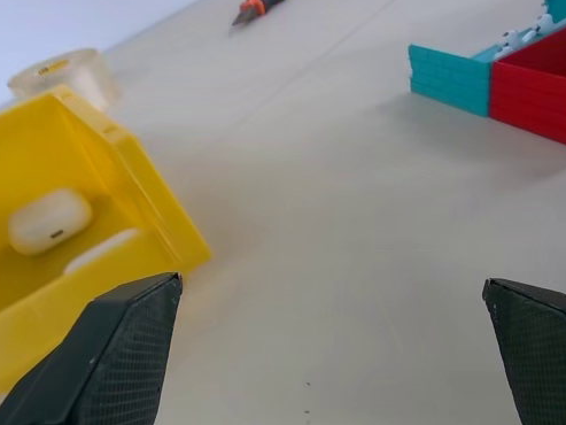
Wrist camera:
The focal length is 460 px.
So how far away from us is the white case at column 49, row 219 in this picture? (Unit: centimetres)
Close to 28.7 cm.
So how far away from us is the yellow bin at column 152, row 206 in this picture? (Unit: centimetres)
Close to 22.8 cm.
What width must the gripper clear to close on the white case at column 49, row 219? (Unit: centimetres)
Close to 3.3 cm.
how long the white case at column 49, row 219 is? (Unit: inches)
Approximately 2.1 in.
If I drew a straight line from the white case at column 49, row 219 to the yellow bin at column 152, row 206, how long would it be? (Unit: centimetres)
About 10.4 cm, straight-line.
